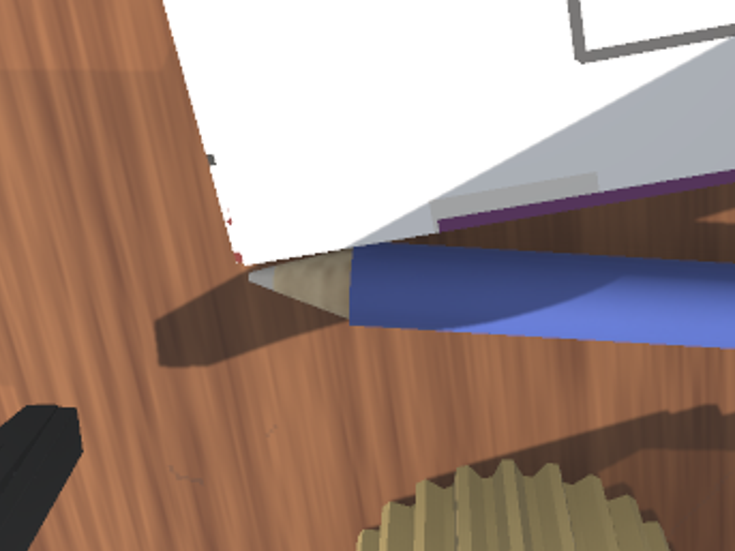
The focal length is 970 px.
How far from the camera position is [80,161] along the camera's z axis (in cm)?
11.7

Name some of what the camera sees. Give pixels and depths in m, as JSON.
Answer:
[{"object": "pen", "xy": [697, 303], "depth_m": 0.108}]

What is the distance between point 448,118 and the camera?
89mm

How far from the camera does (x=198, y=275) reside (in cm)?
12.2

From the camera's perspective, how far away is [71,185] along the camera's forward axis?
0.388 feet

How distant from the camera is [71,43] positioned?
111mm

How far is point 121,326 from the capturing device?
0.412ft

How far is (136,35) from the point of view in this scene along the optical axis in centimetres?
11.0
